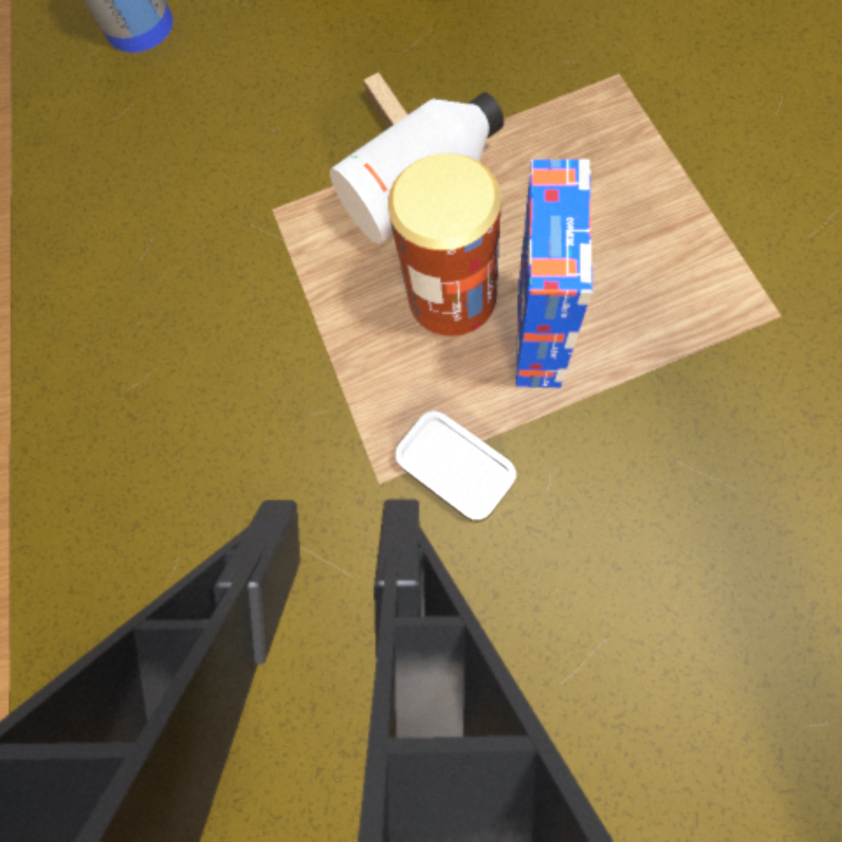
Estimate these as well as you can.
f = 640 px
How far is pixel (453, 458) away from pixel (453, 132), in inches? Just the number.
9.2
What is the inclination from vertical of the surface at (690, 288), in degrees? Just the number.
90
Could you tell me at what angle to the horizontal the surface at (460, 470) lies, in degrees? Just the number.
0
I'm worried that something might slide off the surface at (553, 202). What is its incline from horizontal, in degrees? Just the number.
0
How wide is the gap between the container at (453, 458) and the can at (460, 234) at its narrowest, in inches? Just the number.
2.5
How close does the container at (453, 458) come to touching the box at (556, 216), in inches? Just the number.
2.0
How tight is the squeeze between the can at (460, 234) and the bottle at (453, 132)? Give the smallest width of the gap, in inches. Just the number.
1.1
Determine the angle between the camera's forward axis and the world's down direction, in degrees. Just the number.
19
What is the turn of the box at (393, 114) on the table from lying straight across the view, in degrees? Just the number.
62
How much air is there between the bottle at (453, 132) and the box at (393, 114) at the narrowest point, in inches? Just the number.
0.8
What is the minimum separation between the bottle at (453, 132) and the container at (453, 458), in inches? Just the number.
5.4
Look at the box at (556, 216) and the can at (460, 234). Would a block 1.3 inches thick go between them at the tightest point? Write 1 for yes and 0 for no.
0
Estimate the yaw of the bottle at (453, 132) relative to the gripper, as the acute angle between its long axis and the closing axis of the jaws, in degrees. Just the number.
38
